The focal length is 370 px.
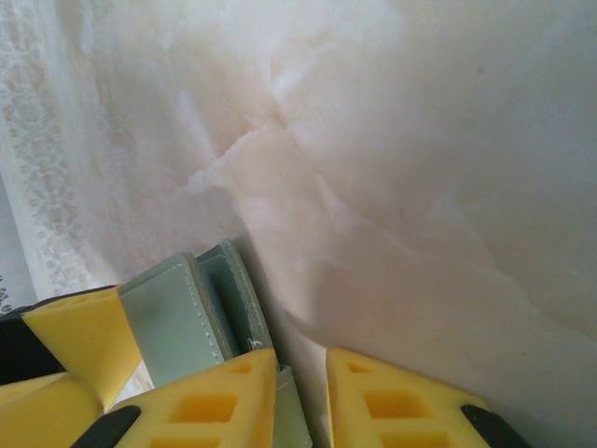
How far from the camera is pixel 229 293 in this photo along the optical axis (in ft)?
0.347

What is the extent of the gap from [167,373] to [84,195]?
15.8 centimetres

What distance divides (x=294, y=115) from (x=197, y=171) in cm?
4.9

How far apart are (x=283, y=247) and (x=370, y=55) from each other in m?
0.051

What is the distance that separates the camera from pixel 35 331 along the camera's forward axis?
0.155m

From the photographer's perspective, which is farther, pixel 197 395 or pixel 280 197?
pixel 280 197

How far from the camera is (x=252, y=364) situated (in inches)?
3.19

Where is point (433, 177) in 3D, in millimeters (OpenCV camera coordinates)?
(23, -8, 62)

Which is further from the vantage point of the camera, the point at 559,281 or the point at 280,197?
the point at 280,197

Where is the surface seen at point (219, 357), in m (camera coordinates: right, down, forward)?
(-0.021, 0.034, 0.097)

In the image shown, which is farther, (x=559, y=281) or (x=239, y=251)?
(x=239, y=251)

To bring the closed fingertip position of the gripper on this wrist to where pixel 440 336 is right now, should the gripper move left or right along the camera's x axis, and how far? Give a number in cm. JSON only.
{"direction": "right", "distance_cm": 2.6}

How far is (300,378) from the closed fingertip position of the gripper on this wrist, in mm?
14

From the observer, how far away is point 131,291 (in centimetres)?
12.5

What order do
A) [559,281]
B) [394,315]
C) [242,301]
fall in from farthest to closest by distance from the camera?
1. [242,301]
2. [394,315]
3. [559,281]

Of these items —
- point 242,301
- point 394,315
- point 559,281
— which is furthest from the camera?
point 242,301

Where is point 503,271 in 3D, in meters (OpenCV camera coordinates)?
(0.032, 0.007, 0.057)

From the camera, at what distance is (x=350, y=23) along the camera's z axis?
2.58 inches

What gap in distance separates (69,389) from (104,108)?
0.401 ft

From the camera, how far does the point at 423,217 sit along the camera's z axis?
0.065 m

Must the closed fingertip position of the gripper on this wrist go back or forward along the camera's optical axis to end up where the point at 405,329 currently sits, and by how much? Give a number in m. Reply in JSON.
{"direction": "back", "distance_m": 0.019}

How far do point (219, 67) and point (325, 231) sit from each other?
2.06 inches

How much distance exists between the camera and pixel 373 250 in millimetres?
75

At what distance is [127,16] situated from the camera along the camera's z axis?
0.126 meters

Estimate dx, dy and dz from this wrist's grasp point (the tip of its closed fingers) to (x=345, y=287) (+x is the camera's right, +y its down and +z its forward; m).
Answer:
(0.010, -0.022, -0.010)

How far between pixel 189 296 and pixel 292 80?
62 millimetres

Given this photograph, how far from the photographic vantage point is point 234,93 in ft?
0.310
